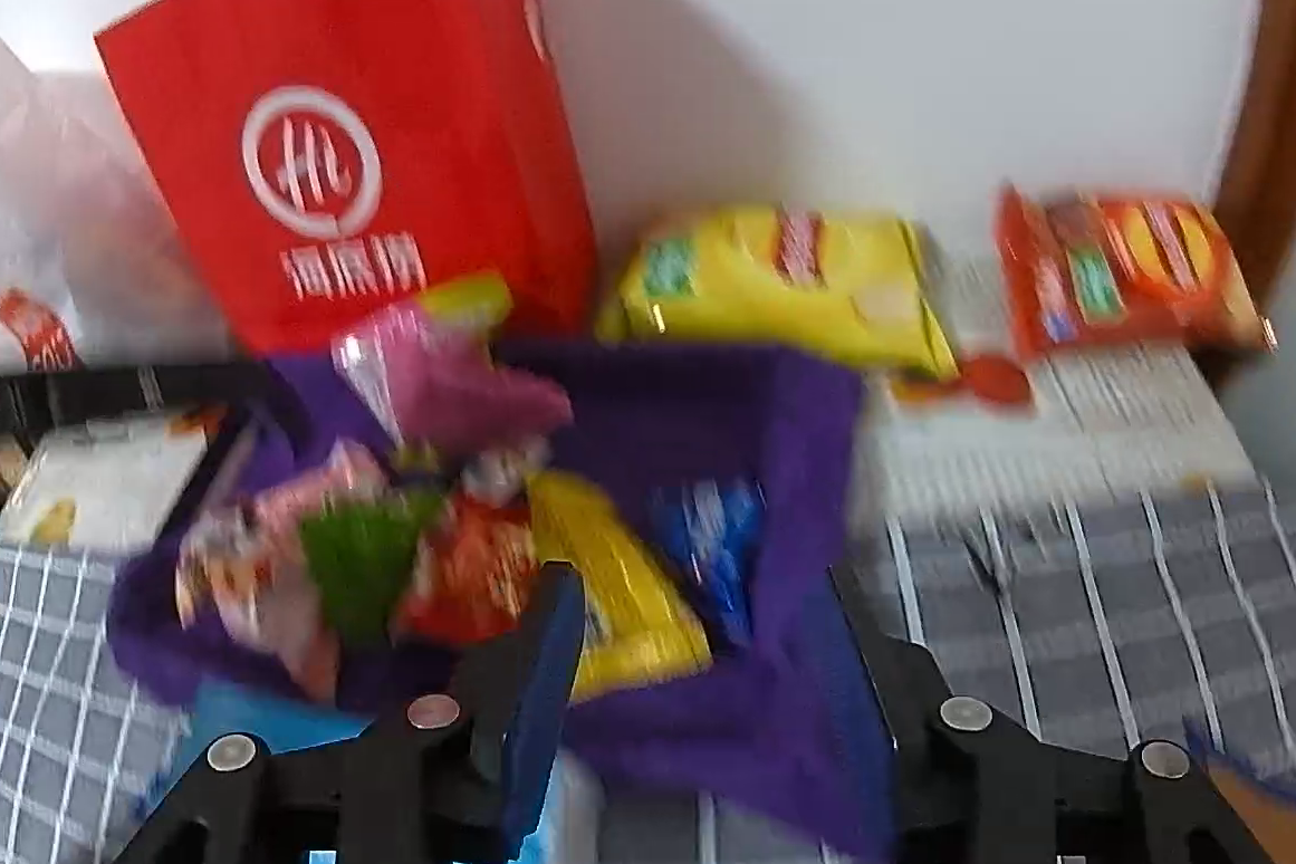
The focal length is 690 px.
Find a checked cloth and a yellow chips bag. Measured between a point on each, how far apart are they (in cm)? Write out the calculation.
Checked cloth: pixel (1130, 653), depth: about 22.9 cm
Yellow chips bag: pixel (784, 282), depth: about 36.3 cm
Gap in the image plane: about 21.2 cm
Depth gap = 36.3 - 22.9 = 13.4 cm
Straight-line distance = sqrt(gap in the image plane^2 + depth gap^2) = sqrt(21.2^2 + 13.4^2) = 25.1 cm
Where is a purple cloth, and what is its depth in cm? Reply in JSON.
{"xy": [761, 742], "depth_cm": 19.8}
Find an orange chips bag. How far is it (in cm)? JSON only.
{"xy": [1130, 271], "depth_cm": 34.9}
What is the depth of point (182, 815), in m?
0.049
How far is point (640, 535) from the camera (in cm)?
29.1
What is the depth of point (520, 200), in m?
0.301
